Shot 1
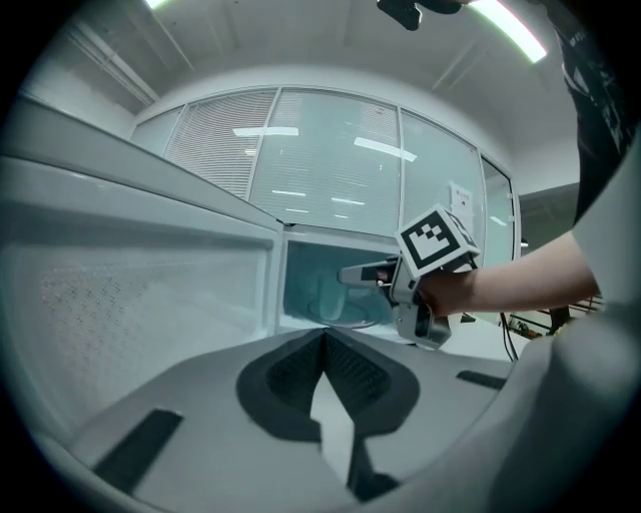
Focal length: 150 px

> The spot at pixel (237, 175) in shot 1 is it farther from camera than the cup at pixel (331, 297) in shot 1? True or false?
True.
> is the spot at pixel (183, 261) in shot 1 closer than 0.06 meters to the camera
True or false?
False.
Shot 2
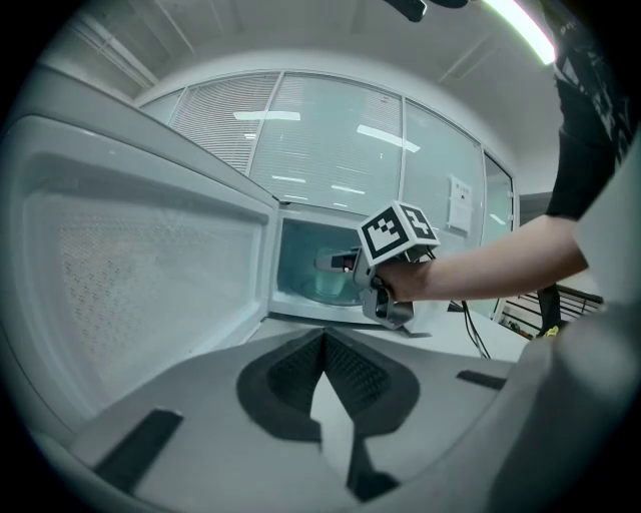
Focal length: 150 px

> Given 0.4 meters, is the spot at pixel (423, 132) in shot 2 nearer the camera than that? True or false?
False.
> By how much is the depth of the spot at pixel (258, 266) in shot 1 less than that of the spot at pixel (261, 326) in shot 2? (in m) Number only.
0.072
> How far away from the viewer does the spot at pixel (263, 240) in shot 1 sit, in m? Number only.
0.200
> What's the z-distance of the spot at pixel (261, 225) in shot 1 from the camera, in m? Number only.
0.187
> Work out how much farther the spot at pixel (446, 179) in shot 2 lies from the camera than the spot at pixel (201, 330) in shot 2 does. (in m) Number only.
0.884
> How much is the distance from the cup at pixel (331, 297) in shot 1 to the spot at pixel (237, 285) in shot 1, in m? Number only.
0.211
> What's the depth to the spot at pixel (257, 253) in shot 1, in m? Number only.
0.202
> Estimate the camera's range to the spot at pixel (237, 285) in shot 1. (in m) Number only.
0.164
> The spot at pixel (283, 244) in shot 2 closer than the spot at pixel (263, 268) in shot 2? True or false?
False.
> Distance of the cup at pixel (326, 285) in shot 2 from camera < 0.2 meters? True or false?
False.
